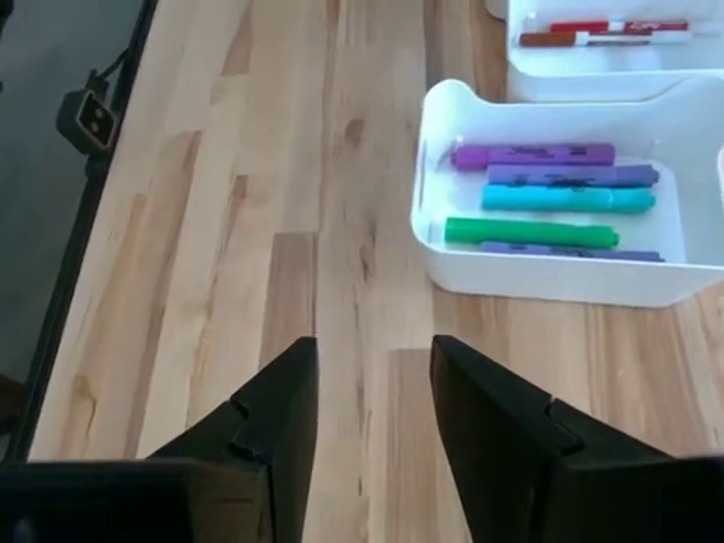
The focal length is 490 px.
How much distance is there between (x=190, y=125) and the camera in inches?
18.78

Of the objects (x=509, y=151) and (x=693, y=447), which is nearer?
(x=693, y=447)

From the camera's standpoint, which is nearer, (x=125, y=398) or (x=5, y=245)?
(x=125, y=398)

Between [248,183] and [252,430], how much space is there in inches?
15.63

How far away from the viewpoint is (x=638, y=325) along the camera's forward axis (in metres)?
0.343

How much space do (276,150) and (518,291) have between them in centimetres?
24.7

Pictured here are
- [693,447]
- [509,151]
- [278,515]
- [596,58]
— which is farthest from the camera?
[596,58]

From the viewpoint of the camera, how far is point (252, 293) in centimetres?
39.4

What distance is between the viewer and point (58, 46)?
183.0 cm

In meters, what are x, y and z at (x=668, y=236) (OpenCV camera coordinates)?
(0.218, -0.025, 0.360)

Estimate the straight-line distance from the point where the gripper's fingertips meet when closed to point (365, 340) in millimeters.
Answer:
257

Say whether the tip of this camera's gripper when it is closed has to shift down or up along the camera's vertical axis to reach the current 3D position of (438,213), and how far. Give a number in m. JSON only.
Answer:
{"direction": "up", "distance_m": 0.064}

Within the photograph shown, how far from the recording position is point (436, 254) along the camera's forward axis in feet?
0.988

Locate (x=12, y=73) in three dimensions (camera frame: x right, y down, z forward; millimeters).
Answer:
(-1358, -772, 1807)

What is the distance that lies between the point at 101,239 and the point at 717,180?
1.580ft

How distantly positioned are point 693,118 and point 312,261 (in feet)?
0.936

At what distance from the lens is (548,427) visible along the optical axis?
0.220 ft

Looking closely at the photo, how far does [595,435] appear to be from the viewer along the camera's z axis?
65 mm

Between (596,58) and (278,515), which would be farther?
(596,58)

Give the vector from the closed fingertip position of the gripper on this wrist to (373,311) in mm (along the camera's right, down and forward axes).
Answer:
(4, 12, 263)

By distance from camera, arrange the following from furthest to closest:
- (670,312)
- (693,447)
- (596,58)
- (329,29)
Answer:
(329,29) → (596,58) → (670,312) → (693,447)

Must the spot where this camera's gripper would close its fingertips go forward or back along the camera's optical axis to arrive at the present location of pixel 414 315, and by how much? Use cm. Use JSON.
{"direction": "forward", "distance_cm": 25.8}

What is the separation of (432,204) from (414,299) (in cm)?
8.0

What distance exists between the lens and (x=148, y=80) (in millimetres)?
512

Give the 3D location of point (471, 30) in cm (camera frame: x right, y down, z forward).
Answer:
(10.4, -23.0, 47.3)

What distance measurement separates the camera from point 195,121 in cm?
47.8

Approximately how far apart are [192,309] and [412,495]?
0.220m
